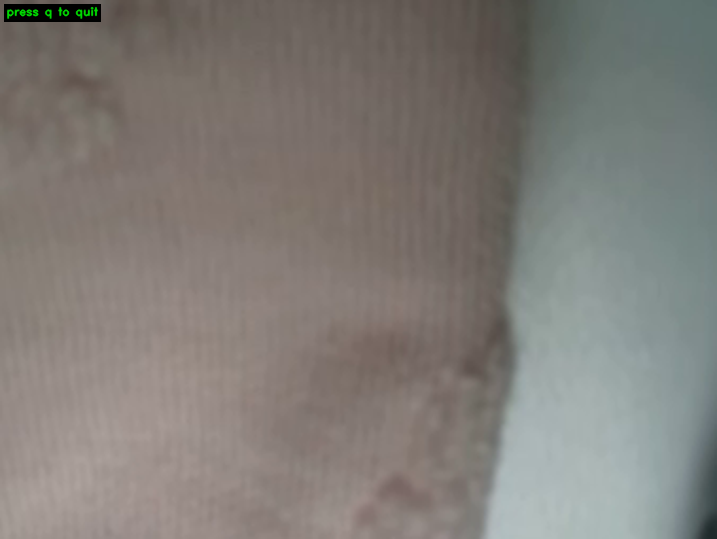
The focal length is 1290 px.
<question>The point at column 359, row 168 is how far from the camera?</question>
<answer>9.7 cm</answer>
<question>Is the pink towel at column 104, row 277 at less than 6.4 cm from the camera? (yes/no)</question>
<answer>No</answer>
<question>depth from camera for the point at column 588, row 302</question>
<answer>10.5 cm</answer>
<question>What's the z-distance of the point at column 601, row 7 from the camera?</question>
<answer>9.3 cm</answer>
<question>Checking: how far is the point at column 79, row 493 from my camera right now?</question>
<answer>11.1 cm</answer>
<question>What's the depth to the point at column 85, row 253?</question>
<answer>9.9 cm</answer>
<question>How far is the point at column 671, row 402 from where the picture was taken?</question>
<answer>11.1 cm</answer>
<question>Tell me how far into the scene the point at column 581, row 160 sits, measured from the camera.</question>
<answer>9.9 cm</answer>
